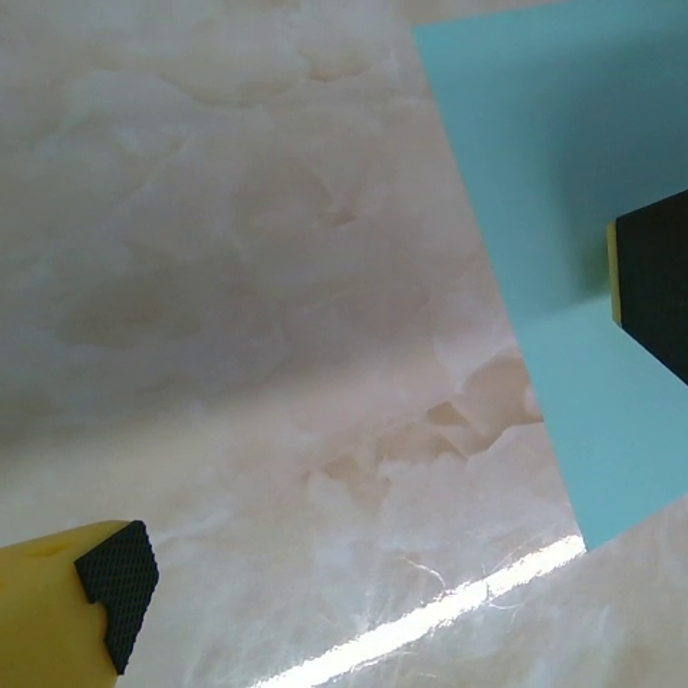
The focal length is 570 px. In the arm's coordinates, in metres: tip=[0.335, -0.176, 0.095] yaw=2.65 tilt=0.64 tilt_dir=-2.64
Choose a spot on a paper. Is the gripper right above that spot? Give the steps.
Paper: pixel (586, 111)
Spot straight below the gripper: (324, 480)
Error right in the picture ~ 0.094 m
Error up in the picture ~ 0.131 m
Picture right, in the arm's axes = (cos(yaw), sin(yaw)) = (cos(2.65), sin(2.65)) = (-0.882, 0.472)
Picture up, in the arm's axes = (-sin(yaw), cos(yaw)) = (-0.472, -0.882)
Move = error right * picture right + error up * picture up = 0.094 * (-0.882, 0.472) + 0.131 * (-0.472, -0.882) = (-0.145, -0.071) m
Target = tip + move = (0.335, -0.176) + (-0.145, -0.071) = (0.190, -0.247) m
Length of the move = sqrt((-0.145)**2 + (-0.071)**2) = 0.161 m
Lined up (within 0.02 m)? 0.161 >= 0.02, so no
